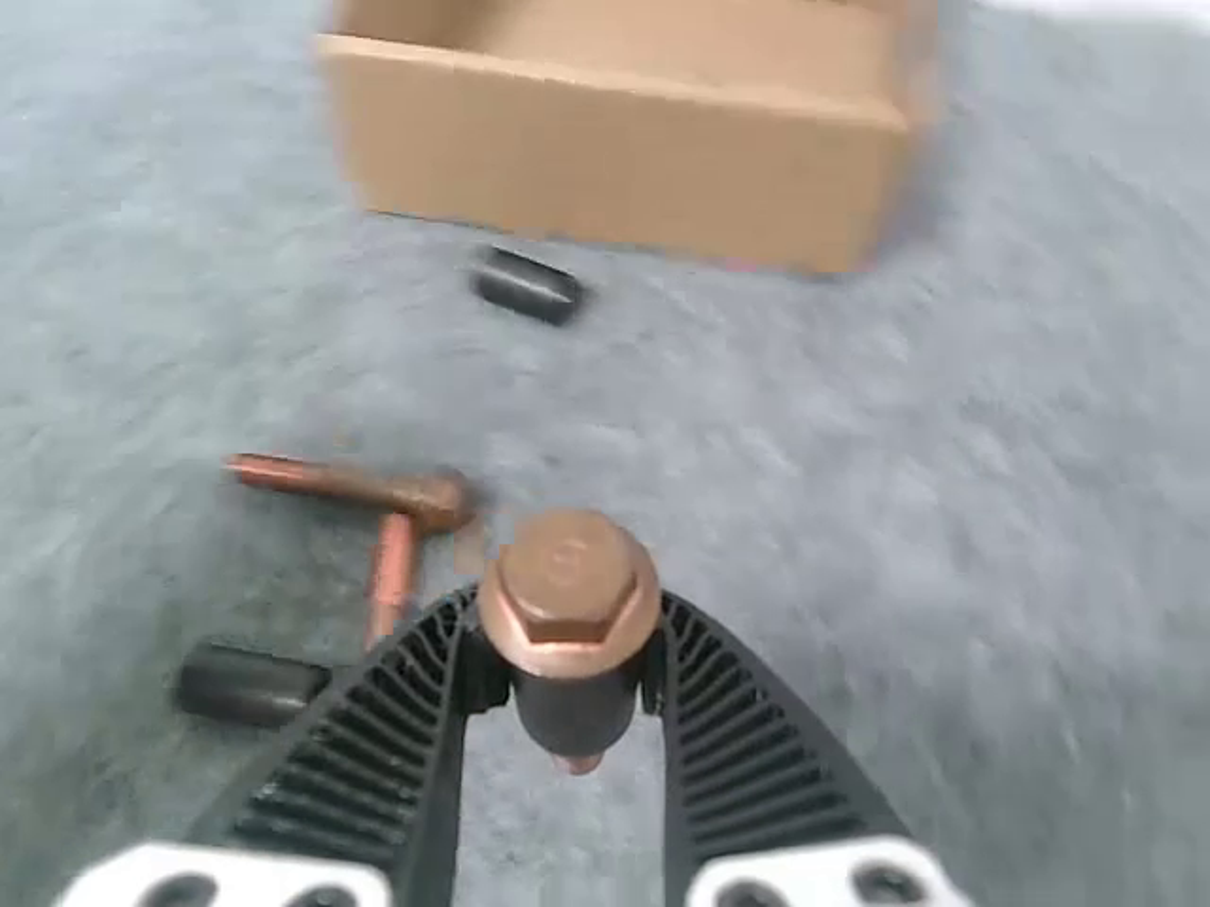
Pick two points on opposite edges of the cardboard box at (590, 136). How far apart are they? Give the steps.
Real span: about 18.5 cm
Opposite edges: (339, 136), (916, 136)
Span in pixels = 916 - 339 = 577 px
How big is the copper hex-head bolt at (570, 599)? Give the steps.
Real span: about 2.1 cm
Opposite edges: (518, 666), (624, 531)
Span in pixels = sqrt((624 - 518)^2 + (666 - 531)^2) = 172 px
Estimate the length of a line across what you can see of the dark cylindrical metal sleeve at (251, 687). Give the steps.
Real span: about 1.7 cm
Opposite edges: (244, 721), (259, 653)
Span in pixels = sqrt((259 - 244)^2 + (721 - 653)^2) = 70 px
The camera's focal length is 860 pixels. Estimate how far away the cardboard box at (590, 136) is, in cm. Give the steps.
Distance from the camera = focal length * real span / span in pixels = 860 * 18.5 / 577 = 27.6 cm
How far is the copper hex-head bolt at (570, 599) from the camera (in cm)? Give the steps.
Distance from the camera = focal length * real span / span in pixels = 860 * 2.1 / 172 = 10.5 cm
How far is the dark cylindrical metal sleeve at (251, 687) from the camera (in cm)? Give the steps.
Distance from the camera = focal length * real span / span in pixels = 860 * 1.7 / 70 = 20.9 cm
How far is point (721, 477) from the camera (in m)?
0.263
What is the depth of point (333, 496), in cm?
25.3
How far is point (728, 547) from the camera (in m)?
0.251
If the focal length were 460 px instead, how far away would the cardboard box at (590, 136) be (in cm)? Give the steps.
Distance from the camera = focal length * real span / span in pixels = 460 * 18.5 / 577 = 14.7 cm
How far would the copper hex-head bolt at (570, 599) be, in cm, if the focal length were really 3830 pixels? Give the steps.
Distance from the camera = focal length * real span / span in pixels = 3830 * 2.1 / 172 = 46.8 cm
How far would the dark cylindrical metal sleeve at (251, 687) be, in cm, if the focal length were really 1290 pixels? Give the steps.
Distance from the camera = focal length * real span / span in pixels = 1290 * 1.7 / 70 = 31.3 cm
